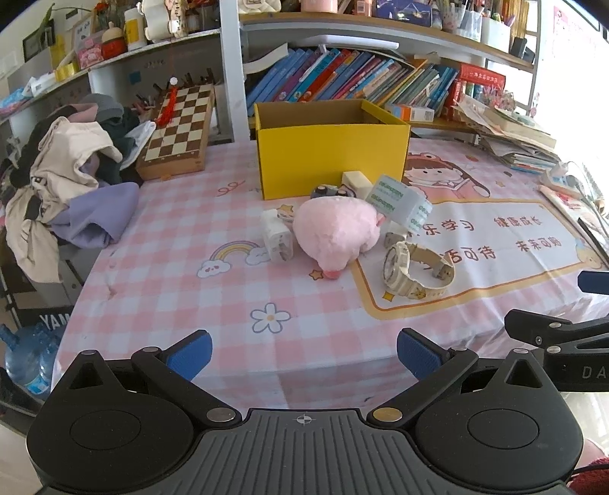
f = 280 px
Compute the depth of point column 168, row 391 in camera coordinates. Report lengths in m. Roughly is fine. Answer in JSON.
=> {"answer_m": 0.07}
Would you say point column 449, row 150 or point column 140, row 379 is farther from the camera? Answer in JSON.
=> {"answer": "point column 449, row 150"}
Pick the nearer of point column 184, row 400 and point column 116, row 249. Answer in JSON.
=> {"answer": "point column 184, row 400"}
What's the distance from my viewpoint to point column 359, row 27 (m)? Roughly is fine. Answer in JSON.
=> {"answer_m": 0.57}
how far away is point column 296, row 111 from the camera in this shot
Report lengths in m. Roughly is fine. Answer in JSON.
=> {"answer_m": 0.53}
